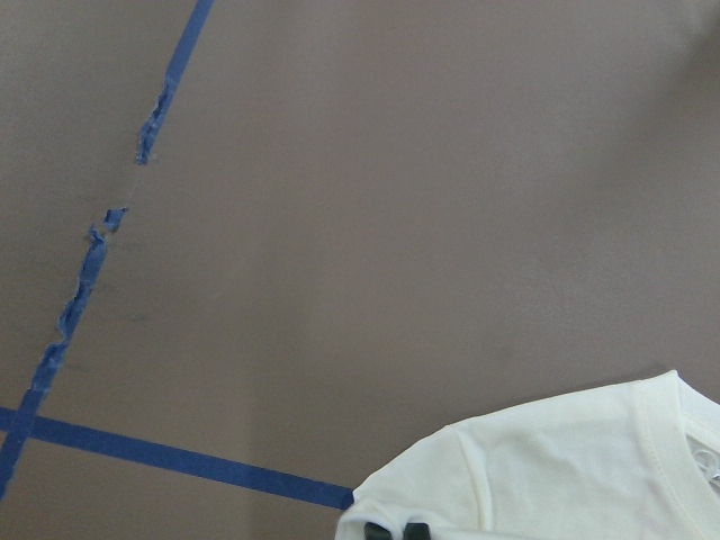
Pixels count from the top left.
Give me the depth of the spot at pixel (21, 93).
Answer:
29.6 cm
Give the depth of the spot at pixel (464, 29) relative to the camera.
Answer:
35.3 cm
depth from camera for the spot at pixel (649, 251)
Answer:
31.5 cm
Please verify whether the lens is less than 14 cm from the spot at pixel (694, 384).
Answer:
no
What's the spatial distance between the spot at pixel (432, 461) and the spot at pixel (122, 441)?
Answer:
14.7 cm
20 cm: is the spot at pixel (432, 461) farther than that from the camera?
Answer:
yes
